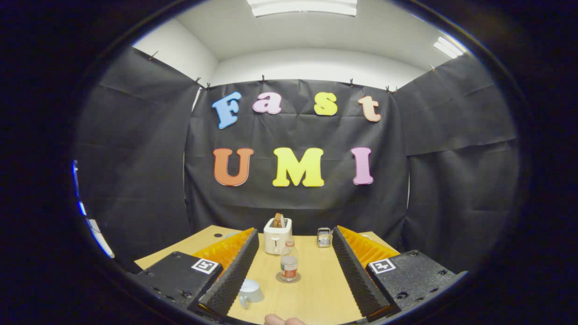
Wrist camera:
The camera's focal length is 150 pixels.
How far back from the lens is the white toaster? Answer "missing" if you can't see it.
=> Around 58.3 centimeters
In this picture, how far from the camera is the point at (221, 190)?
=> Around 101.7 centimeters
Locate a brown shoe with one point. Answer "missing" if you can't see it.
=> missing
